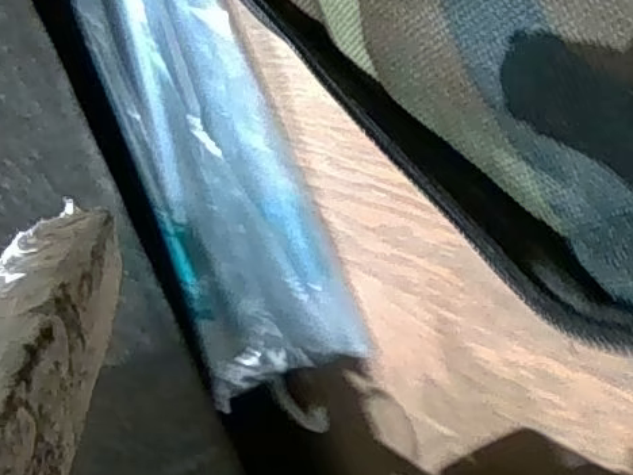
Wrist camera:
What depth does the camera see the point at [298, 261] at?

67.3cm

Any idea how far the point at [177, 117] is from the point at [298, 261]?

14.1cm

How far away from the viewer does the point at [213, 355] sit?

74.8cm

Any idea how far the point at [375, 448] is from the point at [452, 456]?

14.2cm

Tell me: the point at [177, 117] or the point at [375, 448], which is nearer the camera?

The point at [177, 117]

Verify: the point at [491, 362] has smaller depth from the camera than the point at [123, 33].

Yes

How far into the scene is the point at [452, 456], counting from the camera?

67.7cm

